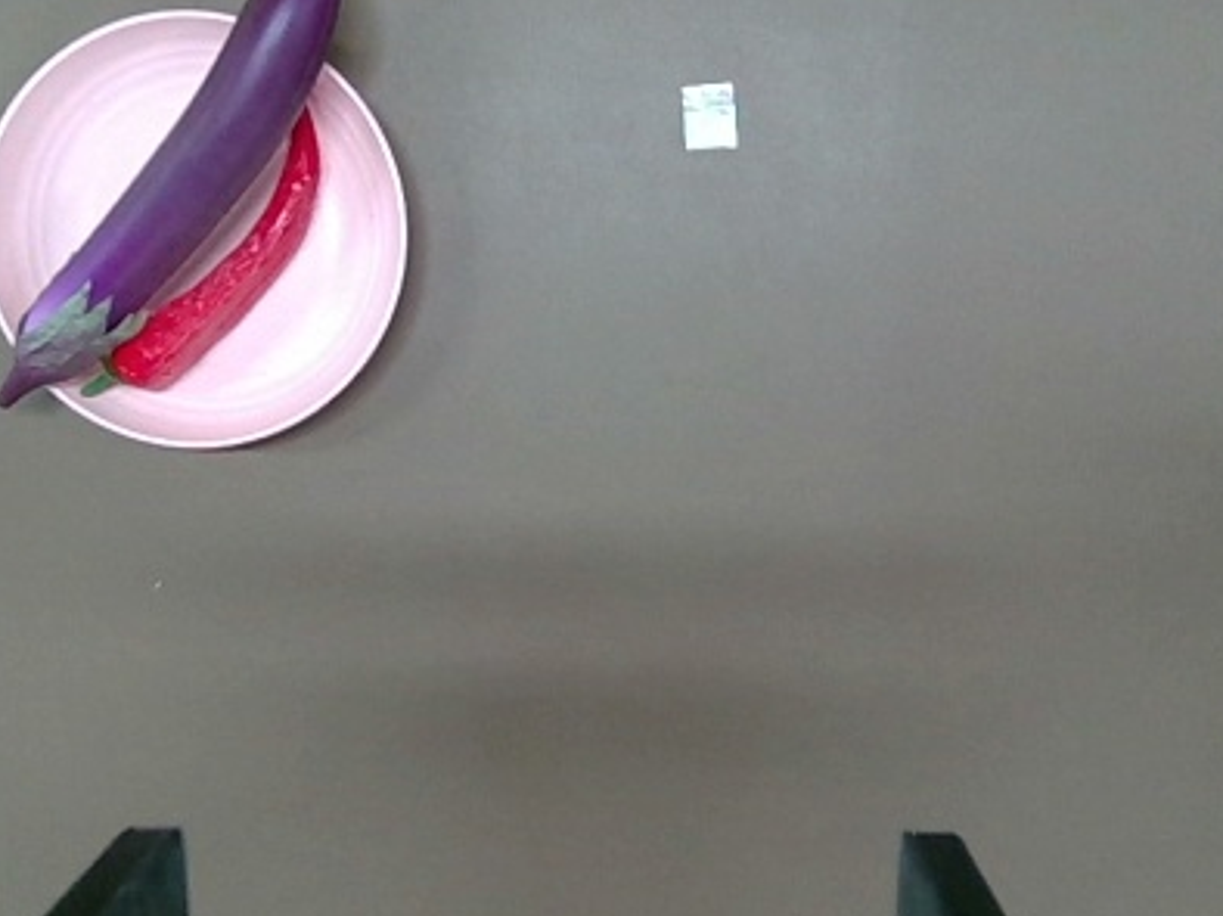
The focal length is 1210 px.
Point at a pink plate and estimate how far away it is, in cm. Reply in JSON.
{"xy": [321, 343], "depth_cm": 57.0}
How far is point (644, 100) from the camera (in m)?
0.566
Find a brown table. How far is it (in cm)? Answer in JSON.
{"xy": [1019, 516], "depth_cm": 57.9}
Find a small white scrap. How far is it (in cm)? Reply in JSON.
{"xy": [709, 116], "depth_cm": 56.6}
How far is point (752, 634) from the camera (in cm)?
58.6
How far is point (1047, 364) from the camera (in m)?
0.572
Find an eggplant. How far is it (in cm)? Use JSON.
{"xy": [184, 166], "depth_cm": 50.9}
